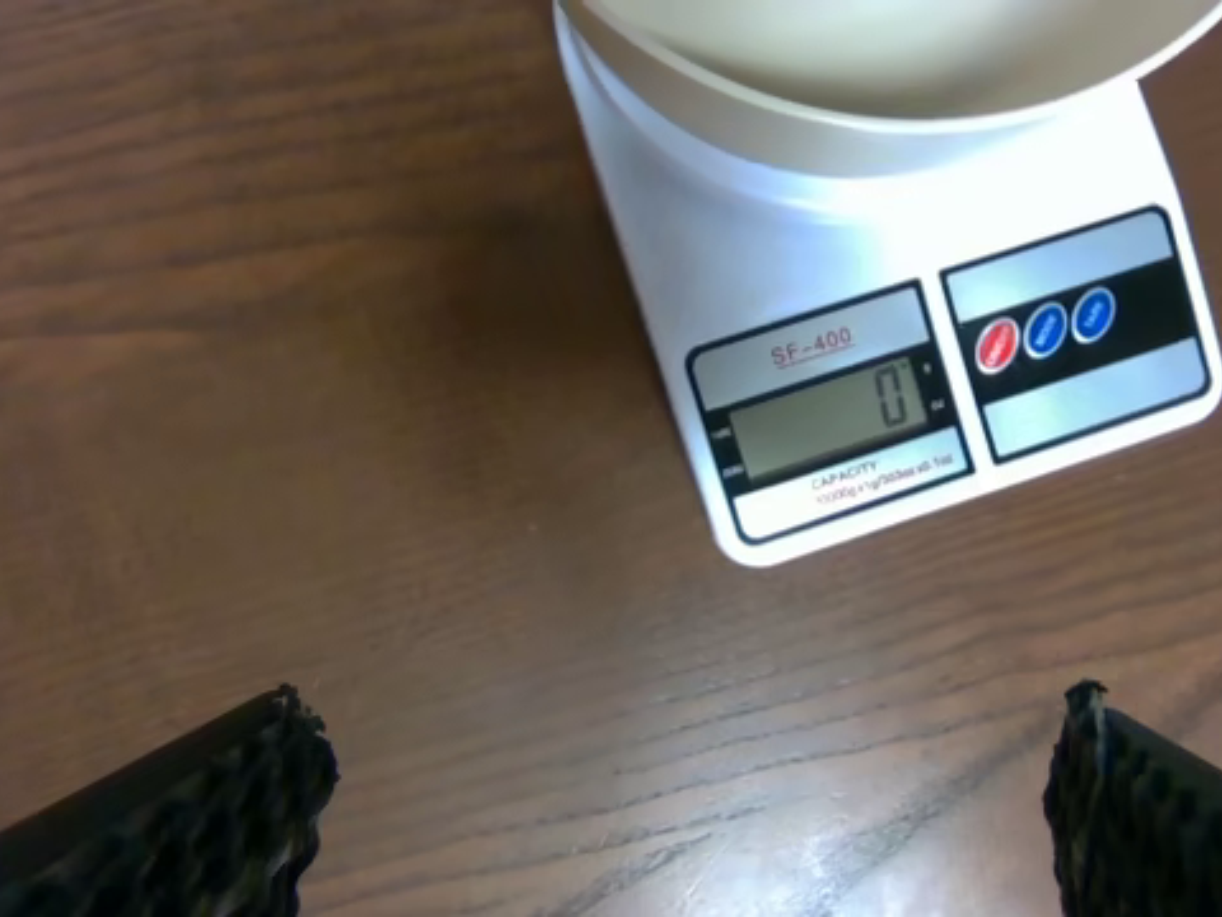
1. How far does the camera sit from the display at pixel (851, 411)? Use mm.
223 mm from the camera.
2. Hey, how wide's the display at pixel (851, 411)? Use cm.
Maybe 1.9 cm.
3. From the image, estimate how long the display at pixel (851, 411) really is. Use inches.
That's around 2.0 in.
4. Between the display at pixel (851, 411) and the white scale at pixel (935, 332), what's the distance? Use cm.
Around 3.1 cm.
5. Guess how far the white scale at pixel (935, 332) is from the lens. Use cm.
Roughly 22.4 cm from the viewpoint.
